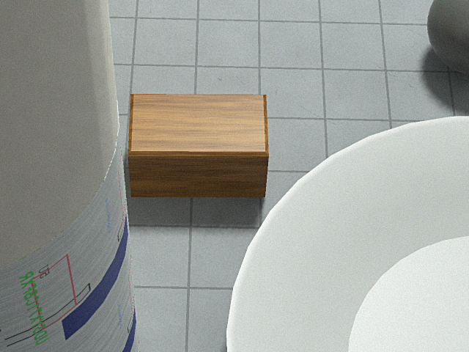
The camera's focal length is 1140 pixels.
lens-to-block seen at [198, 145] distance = 16.8 inches
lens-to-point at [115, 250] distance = 11.5 inches
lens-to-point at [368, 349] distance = 16.1 inches
